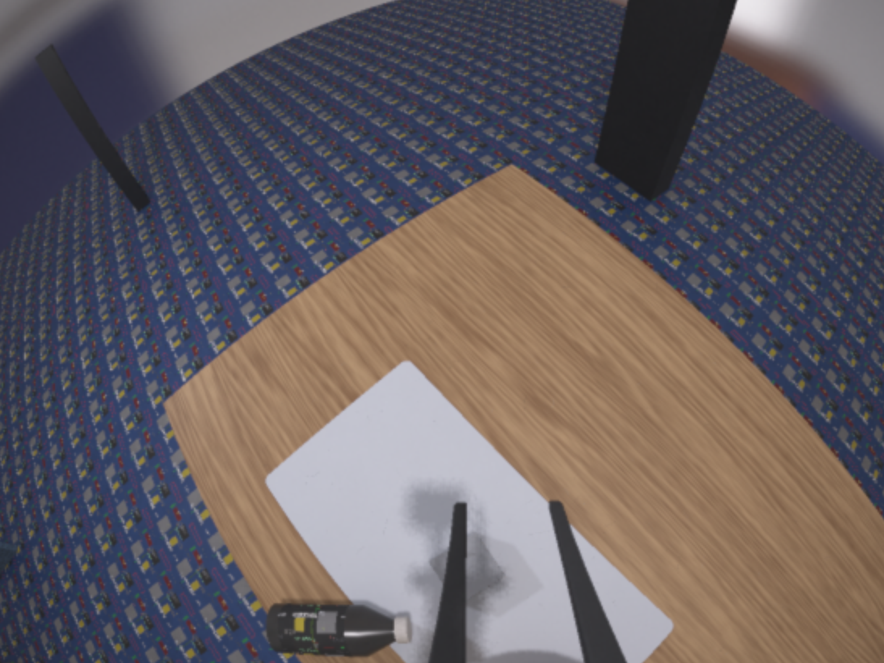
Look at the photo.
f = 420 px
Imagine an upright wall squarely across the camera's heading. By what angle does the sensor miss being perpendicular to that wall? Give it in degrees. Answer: around 30 degrees
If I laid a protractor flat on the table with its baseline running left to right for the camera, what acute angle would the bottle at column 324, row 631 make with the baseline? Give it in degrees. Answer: around 4 degrees
